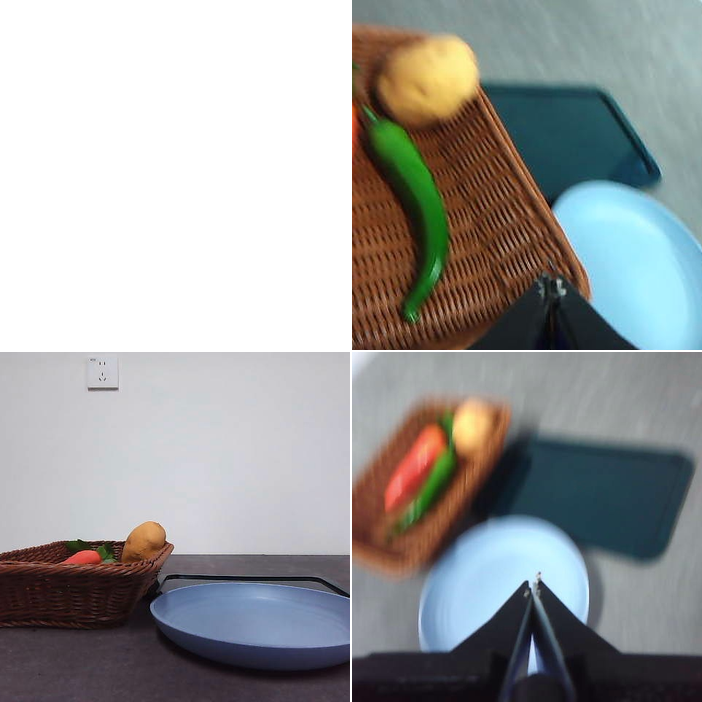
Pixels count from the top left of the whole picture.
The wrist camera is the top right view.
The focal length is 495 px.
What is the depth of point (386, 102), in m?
0.408
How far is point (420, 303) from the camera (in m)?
0.340
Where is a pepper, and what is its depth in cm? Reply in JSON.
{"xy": [416, 208], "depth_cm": 36.6}
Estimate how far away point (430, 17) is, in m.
0.568
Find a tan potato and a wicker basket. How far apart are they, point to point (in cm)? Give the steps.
Tan potato: at (425, 78), depth ~ 39.0 cm
Wicker basket: at (494, 197), depth ~ 40.4 cm
Offset in the image plane ~ 10.7 cm
Depth offset = 40.4 - 39.0 = 1.4 cm
Total distance = sqrt(offset in the image plane**2 + depth offset**2) = sqrt(10.7**2 + 1.4**2) = 10.8 cm
